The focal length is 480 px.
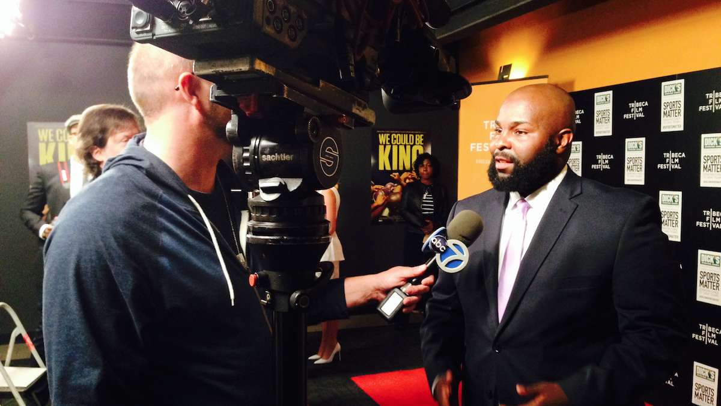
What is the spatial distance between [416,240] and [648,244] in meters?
4.01

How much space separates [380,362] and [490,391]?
2891 millimetres

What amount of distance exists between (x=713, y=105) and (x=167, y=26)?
331 cm

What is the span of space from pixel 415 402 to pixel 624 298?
2313mm

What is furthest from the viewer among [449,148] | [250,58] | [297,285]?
[449,148]

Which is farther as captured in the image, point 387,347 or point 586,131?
point 387,347

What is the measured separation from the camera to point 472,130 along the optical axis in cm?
459

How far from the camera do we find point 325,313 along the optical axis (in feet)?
3.61

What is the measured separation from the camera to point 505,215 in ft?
5.82

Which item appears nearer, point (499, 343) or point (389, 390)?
point (499, 343)

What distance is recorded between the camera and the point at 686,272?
3064 mm

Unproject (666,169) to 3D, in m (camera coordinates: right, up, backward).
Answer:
(2.04, 0.22, -3.22)

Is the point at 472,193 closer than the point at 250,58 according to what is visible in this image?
No

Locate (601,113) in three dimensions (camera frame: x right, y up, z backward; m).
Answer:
(1.84, 0.68, -3.67)

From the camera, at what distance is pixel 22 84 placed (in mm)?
4809

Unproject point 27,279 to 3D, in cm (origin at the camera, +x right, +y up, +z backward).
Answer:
(-333, -77, -483)

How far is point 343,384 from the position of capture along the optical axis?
3.81 m

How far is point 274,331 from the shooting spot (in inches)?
33.8

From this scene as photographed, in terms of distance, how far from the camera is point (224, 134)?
1.06 m

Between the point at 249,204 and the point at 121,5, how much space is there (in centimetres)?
507

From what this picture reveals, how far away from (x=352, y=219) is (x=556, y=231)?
4443mm

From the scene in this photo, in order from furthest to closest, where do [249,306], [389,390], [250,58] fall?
[389,390]
[249,306]
[250,58]

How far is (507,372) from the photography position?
1545 millimetres
